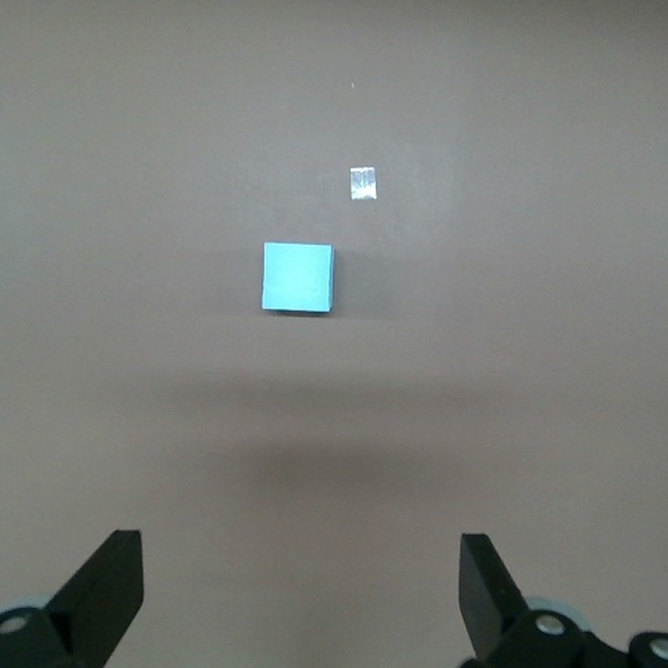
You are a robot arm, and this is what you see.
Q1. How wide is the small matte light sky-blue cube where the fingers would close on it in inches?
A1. 2.5 in.

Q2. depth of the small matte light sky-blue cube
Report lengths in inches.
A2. 19.3 in.

